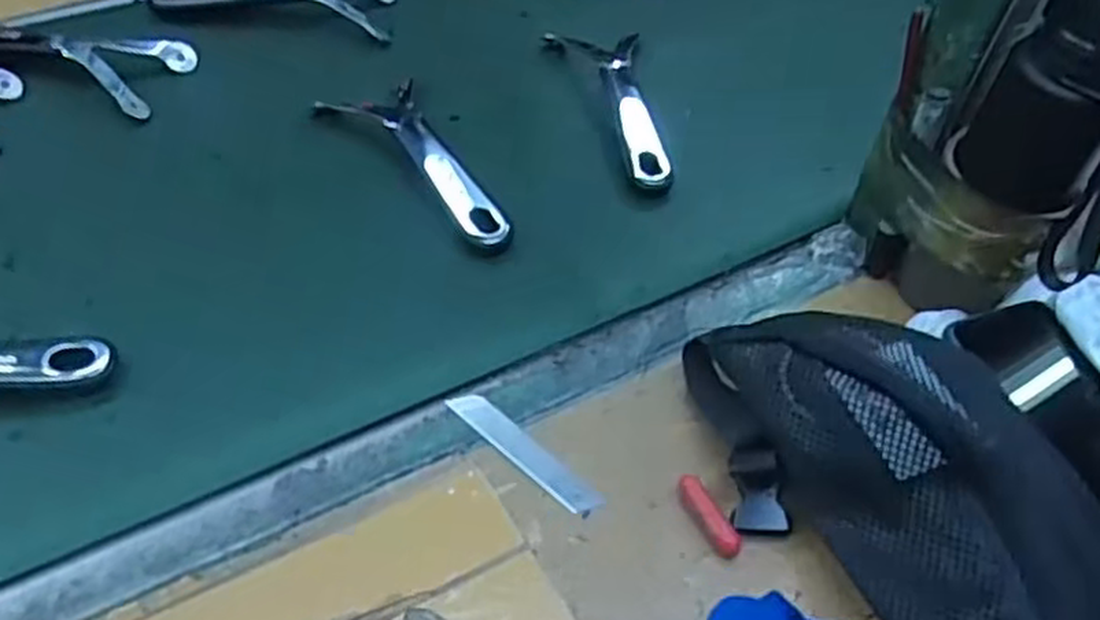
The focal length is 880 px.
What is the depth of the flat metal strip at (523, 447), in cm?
49.4
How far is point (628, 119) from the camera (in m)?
0.684
